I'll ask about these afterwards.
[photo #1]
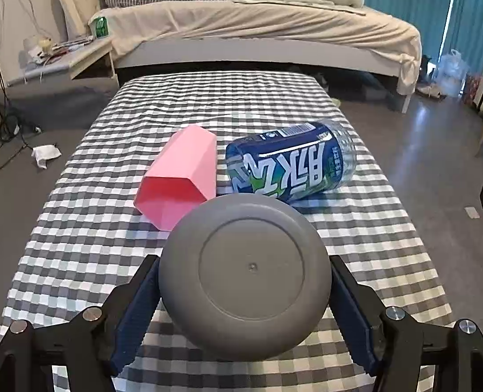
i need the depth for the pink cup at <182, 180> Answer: Maybe 197 millimetres.
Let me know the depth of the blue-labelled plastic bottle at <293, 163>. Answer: Its depth is about 217 millimetres.
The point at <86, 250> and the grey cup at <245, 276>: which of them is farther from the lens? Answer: That's the point at <86, 250>.
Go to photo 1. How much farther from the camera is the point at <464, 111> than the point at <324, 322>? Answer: The gap is 1625 millimetres.
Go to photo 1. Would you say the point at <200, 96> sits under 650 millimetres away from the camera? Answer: yes
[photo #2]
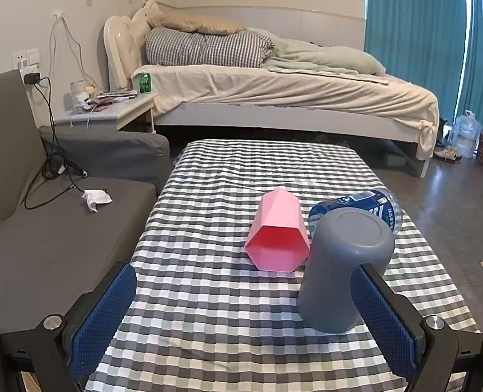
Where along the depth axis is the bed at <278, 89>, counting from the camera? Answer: I'd estimate 1446 millimetres.
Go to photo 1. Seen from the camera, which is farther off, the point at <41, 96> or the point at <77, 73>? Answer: Looks like the point at <77, 73>.
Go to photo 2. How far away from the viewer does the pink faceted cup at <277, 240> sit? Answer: 273 millimetres or so.
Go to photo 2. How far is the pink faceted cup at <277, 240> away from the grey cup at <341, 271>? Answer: It comes to 95 millimetres.
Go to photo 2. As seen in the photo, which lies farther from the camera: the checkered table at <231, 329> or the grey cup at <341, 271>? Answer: Farther: the checkered table
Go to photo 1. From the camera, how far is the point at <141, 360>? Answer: About 153 millimetres.
